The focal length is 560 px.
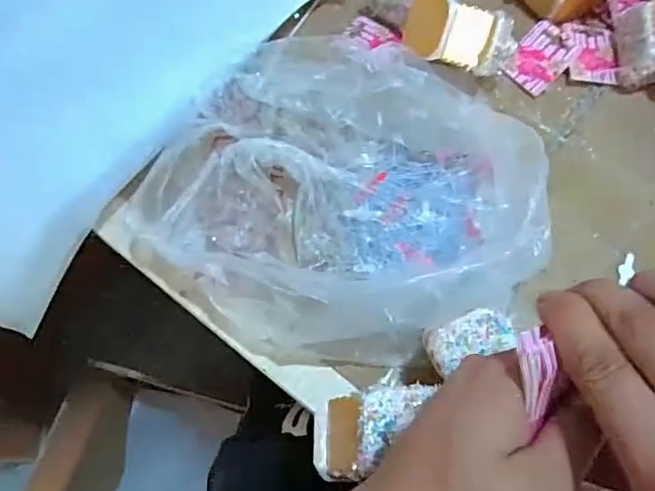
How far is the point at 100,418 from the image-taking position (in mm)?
748

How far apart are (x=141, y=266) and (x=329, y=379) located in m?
0.164

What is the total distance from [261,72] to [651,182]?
0.326 m

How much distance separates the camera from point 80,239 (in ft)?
1.364

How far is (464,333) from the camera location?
322 millimetres

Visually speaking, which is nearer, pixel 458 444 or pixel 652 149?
pixel 458 444

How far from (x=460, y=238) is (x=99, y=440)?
0.591 metres

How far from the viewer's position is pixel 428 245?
40.1cm

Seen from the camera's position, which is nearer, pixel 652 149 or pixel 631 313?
pixel 631 313

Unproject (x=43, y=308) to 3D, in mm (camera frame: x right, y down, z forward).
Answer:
(-214, 48, 435)

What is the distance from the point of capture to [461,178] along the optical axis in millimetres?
409

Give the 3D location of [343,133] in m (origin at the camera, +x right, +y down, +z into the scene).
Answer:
(0.013, -0.090, 0.448)

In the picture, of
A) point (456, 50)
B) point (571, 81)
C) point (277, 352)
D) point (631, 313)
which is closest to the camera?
point (631, 313)

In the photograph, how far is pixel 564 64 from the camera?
45.9 centimetres

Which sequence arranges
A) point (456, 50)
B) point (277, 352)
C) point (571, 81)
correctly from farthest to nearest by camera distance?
point (571, 81)
point (456, 50)
point (277, 352)

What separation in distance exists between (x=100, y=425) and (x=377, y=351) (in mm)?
530

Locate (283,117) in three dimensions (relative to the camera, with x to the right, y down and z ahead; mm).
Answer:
(-35, -104, 457)

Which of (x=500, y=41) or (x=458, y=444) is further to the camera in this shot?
(x=500, y=41)

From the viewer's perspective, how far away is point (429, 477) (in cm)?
20.2

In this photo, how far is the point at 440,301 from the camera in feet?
1.190

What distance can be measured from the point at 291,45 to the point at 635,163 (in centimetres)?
29.5

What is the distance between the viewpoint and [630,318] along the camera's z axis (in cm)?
18.9

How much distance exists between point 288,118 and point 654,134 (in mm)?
296
